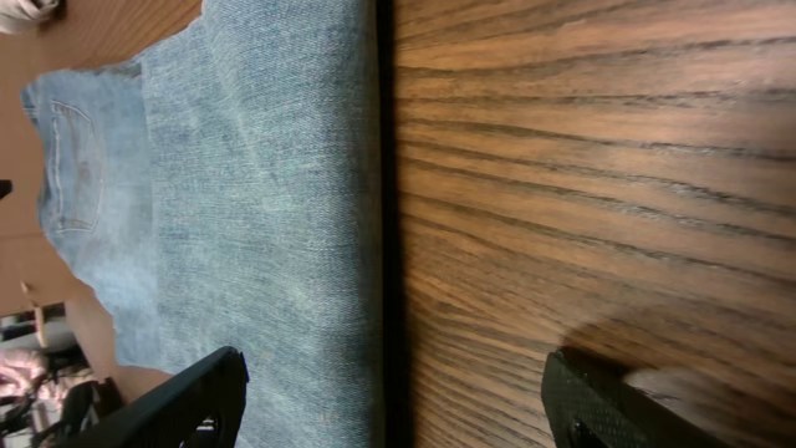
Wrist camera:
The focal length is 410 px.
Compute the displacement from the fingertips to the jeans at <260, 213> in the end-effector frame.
left: 4.8 centimetres, up: 1.5 centimetres, forward: 5.9 centimetres
